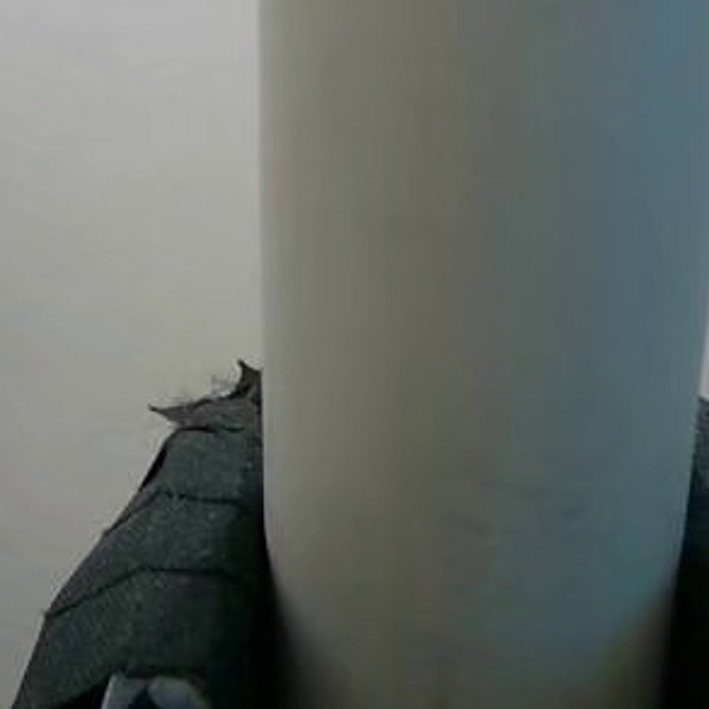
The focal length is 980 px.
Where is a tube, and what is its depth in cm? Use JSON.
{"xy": [506, 294], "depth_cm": 5.8}
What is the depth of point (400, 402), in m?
0.061
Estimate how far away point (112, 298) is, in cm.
60.4
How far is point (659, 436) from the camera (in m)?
0.064
